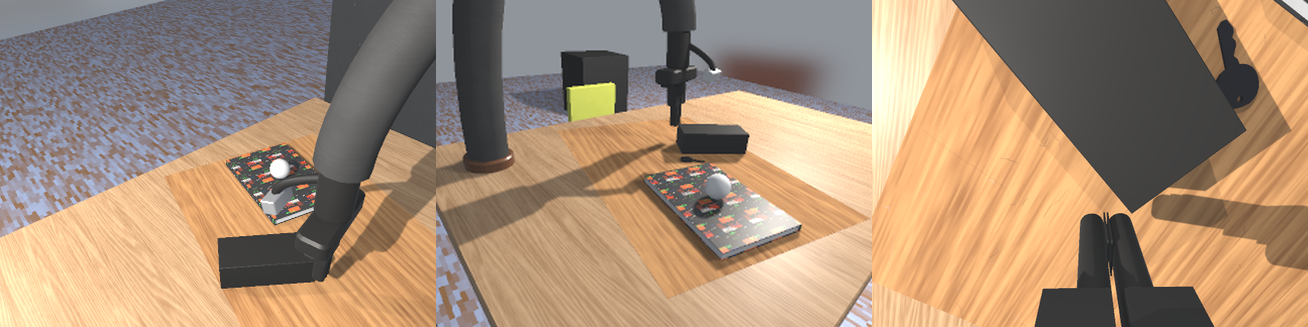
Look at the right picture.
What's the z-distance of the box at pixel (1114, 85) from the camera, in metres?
approximately 0.101 m
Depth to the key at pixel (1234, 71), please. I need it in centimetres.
approximately 14.5 cm
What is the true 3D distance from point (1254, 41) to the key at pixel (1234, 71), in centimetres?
approximately 2.2 cm
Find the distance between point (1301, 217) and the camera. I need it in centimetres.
approximately 17.6 cm
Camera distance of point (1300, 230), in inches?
approximately 7.1 in
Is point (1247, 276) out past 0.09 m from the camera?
yes
